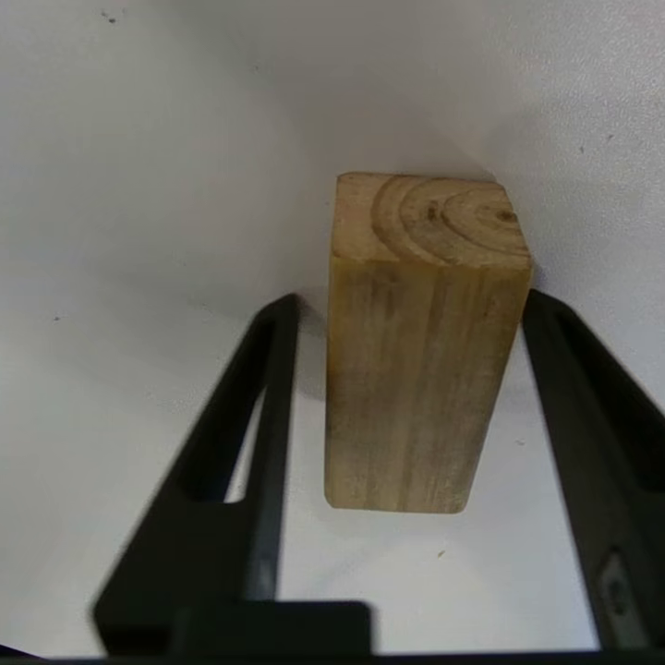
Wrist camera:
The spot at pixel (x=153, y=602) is 7 cm above the table.
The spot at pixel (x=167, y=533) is 6 cm above the table.
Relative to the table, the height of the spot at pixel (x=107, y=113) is 0 cm.
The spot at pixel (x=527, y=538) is 0 cm above the table.
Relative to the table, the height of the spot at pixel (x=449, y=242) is 2 cm.
